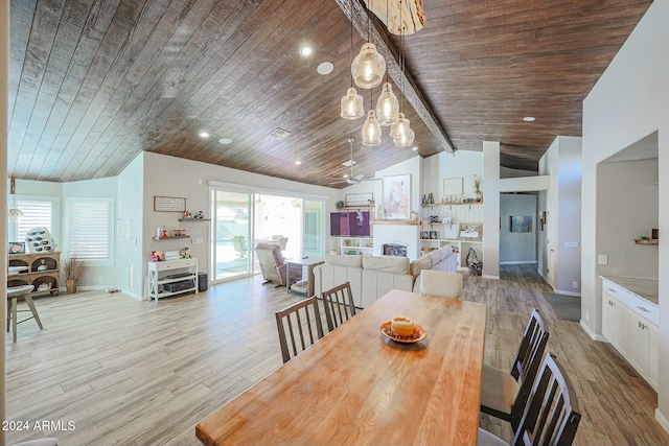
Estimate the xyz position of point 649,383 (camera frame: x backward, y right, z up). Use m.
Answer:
(-2.40, 2.77, -1.41)

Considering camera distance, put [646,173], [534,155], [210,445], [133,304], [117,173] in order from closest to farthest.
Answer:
[210,445] → [646,173] → [133,304] → [117,173] → [534,155]

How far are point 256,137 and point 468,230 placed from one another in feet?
20.7

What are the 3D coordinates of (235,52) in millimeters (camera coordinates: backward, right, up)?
(-2959, -1072, 1849)

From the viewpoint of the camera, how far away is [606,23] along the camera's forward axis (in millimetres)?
2430

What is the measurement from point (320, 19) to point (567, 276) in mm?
6359

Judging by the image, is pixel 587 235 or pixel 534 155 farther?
pixel 534 155

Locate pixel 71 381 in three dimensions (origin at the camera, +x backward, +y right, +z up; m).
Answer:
(-2.48, -2.39, -1.44)

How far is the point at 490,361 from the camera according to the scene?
9.38 ft

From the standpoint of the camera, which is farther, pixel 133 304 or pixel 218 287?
pixel 218 287

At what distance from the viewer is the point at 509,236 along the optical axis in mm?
9383

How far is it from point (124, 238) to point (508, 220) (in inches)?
428

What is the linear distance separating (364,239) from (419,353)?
7.99 metres

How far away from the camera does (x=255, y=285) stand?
19.5 ft

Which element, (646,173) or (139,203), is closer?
(646,173)

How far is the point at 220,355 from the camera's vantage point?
2.95 meters

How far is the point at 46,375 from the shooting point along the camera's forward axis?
8.38 ft

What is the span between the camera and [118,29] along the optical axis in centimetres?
243

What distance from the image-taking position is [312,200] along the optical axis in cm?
899

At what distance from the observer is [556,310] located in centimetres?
448

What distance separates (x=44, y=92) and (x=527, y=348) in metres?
5.13

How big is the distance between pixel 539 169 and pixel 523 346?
7440mm

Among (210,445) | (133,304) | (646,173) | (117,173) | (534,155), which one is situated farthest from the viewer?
(534,155)
